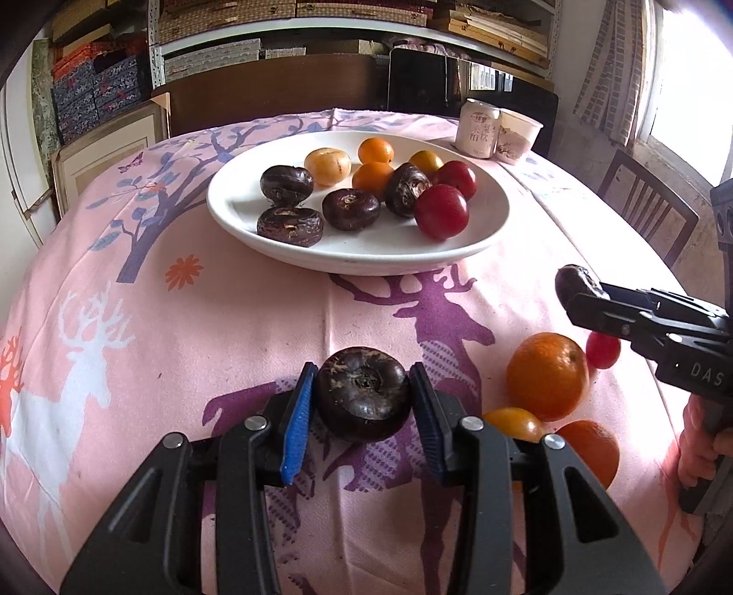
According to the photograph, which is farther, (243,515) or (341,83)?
(341,83)

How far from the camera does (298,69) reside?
77.5cm

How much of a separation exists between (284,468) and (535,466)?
72mm

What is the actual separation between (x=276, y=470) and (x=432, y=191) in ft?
0.603

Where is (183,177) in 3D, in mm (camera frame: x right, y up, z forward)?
(-226, 157, 279)

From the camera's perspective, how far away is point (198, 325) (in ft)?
0.485

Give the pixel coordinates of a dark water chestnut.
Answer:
[364, 394]

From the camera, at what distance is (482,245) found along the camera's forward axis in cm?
15.1

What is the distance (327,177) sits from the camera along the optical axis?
0.231 meters

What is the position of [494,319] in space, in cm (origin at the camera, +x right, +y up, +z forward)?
(8.4, -1.1, 16.6)

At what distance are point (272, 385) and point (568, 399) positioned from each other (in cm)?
14.0

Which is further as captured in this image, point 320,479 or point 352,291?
point 352,291

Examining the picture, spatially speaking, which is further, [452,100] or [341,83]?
[452,100]

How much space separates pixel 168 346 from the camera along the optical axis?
13.6 centimetres

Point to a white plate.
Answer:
(486, 229)

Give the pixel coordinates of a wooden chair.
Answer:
(651, 206)

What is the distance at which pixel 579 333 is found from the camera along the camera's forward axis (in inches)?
6.36

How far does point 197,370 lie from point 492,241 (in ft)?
0.608

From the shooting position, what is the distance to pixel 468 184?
0.718 feet

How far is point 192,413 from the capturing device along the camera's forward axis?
114mm
